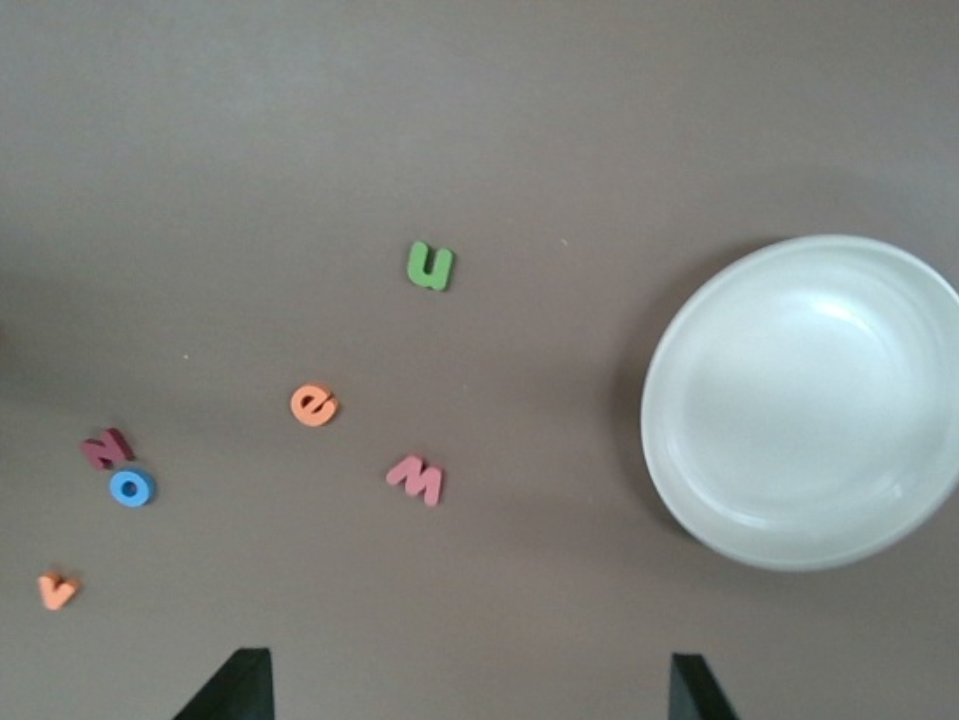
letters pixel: (413,476)
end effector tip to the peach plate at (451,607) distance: Not in this picture.
